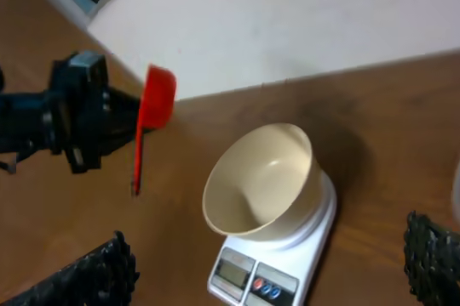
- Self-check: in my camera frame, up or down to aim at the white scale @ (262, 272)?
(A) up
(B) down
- B
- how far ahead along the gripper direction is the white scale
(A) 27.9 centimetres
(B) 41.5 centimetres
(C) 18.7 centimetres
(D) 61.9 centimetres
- C
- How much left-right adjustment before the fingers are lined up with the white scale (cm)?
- Right 0.4 centimetres.
